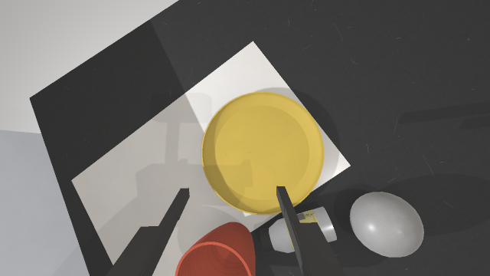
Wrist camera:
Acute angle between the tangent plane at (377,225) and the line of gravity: 54°
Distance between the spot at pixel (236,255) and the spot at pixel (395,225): 21.3 cm
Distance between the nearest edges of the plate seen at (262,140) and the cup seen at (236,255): 1.9 cm
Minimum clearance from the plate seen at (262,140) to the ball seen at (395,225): 5.1 cm
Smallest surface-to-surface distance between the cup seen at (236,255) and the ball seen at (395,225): 12.8 cm
